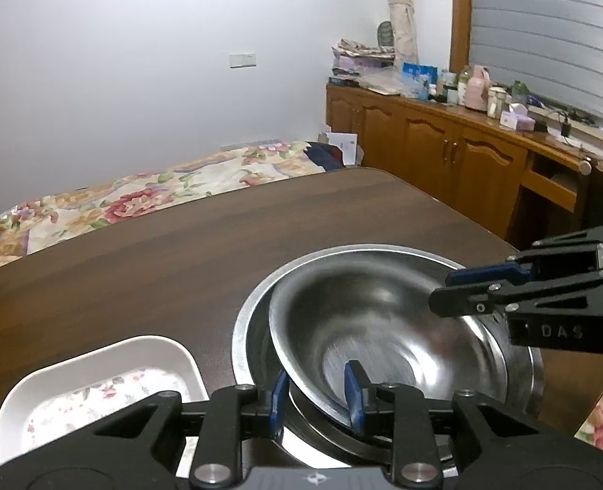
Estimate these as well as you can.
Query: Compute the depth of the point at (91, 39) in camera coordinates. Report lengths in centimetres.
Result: Close to 148.8 centimetres.
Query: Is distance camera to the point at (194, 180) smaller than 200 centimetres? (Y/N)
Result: Y
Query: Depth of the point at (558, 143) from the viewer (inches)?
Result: The depth is 45.2 inches.
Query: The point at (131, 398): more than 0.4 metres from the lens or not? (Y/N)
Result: N
